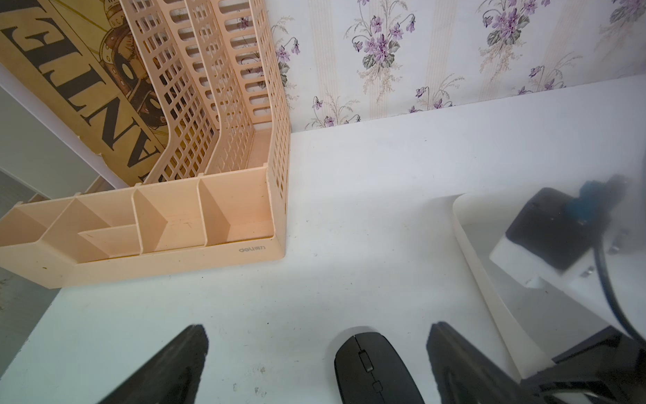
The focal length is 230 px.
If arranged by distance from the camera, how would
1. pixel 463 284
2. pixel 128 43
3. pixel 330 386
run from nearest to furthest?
pixel 330 386, pixel 463 284, pixel 128 43

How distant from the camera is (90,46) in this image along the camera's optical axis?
27.0cm

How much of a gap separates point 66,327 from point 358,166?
0.435 m

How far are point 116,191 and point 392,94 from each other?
0.491 metres

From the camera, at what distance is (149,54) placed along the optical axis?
322 mm

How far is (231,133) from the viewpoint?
380 millimetres

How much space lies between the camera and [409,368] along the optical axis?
0.688 feet

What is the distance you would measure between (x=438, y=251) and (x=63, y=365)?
0.433 meters

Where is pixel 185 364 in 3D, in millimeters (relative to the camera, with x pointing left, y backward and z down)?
(48, -81, 54)

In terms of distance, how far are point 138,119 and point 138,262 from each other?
7.21 inches

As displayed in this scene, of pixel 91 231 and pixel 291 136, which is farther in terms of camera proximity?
pixel 291 136

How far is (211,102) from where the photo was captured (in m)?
0.461

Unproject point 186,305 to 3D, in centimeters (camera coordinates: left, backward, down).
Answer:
(16.2, -27.3, 11.4)

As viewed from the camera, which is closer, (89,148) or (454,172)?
(89,148)

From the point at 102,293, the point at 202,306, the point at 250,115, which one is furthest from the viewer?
the point at 250,115

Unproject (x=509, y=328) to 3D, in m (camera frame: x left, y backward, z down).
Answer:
(-0.161, -0.204, 0.102)

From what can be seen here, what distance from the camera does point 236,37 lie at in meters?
0.404

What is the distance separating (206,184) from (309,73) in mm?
301

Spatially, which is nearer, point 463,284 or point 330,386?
point 330,386

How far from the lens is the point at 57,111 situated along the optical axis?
0.227 meters

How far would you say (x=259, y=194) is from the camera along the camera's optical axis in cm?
29.4

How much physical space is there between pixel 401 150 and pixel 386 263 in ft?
0.693

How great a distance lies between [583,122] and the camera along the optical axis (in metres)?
0.395
